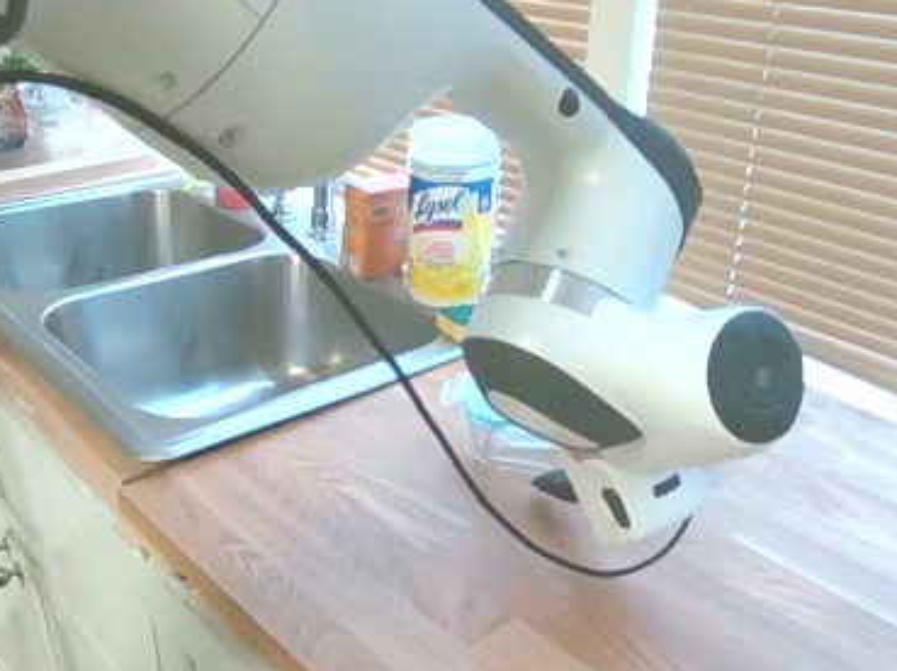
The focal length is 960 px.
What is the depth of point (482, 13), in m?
0.42
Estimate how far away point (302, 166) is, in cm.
36.6
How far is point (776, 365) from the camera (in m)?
0.49
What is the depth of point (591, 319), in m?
0.49
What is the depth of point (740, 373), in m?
0.48
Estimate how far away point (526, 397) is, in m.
0.50
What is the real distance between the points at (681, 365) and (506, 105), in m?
0.15
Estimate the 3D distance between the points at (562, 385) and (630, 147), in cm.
13.3
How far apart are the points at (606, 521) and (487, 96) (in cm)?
33.2
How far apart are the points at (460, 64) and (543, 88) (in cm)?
6.8
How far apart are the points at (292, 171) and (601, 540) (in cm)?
42.6
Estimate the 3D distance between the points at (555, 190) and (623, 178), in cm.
3.6
